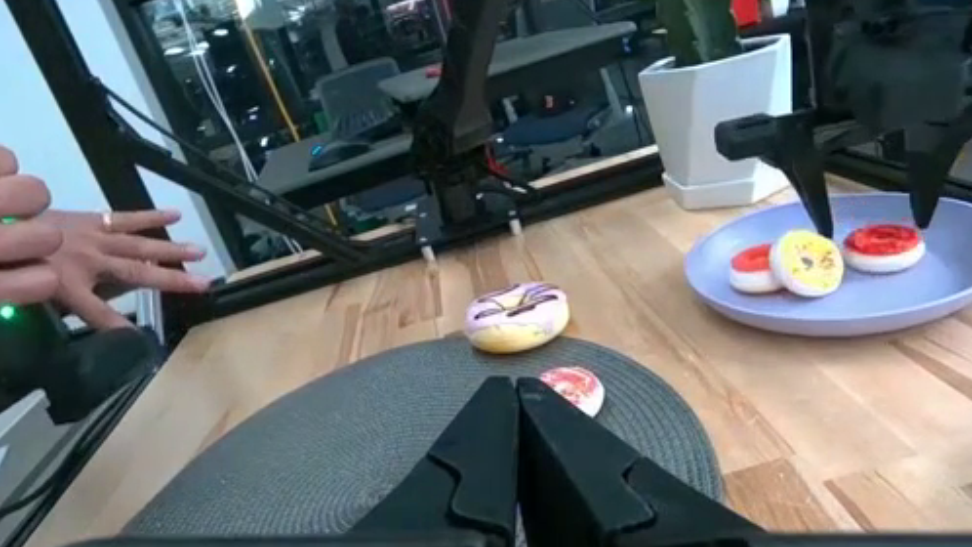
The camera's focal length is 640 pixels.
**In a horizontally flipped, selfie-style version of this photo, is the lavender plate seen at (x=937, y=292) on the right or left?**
Left

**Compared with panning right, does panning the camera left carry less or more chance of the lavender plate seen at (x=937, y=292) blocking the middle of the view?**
Less

